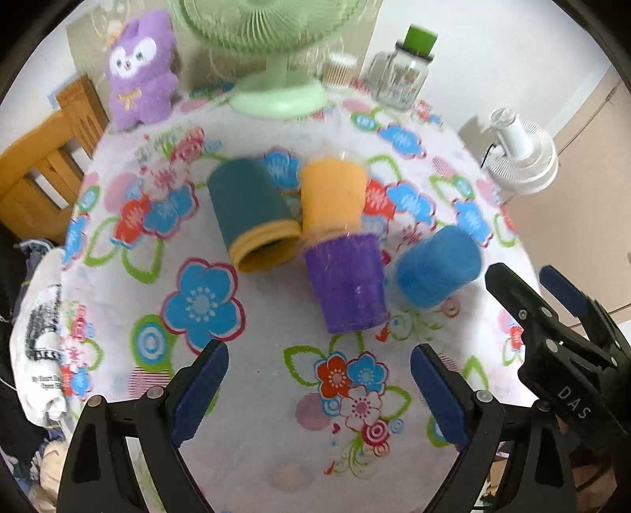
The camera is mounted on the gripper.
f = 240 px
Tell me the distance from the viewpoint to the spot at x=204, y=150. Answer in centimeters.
27.4 centimeters.
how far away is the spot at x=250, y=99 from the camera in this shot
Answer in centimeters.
30.3 centimeters.
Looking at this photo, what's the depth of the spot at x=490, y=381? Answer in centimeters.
22.6 centimeters.
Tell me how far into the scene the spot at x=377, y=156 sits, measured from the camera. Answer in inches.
12.3 inches.
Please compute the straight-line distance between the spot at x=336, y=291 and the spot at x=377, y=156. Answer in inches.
9.3 inches.
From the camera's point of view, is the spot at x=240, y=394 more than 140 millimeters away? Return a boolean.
True
